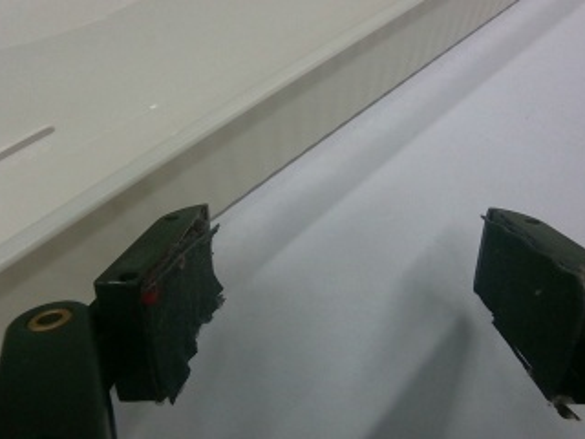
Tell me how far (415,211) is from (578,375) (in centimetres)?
6.8

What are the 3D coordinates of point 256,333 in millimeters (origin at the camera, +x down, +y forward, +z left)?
(31, 108, 10)

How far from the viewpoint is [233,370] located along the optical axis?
0.339ft

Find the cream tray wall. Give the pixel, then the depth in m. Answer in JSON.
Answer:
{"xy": [196, 138], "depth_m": 0.098}

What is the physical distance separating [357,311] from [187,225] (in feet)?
0.178

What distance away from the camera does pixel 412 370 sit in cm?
10.1

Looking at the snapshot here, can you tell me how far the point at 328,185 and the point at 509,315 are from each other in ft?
0.230

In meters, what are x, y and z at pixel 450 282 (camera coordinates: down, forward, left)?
(0.018, 0.113, -0.046)

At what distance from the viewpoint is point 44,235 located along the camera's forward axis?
85 mm

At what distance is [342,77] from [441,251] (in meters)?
0.062

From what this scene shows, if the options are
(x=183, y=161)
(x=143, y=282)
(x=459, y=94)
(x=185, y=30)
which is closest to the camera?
(x=143, y=282)

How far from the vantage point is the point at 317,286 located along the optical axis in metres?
0.115

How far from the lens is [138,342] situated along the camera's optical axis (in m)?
0.063

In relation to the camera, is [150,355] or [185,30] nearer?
[150,355]

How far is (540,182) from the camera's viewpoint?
0.130 m

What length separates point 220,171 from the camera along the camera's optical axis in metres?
0.113

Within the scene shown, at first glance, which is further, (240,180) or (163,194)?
(240,180)

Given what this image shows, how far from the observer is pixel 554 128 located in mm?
143
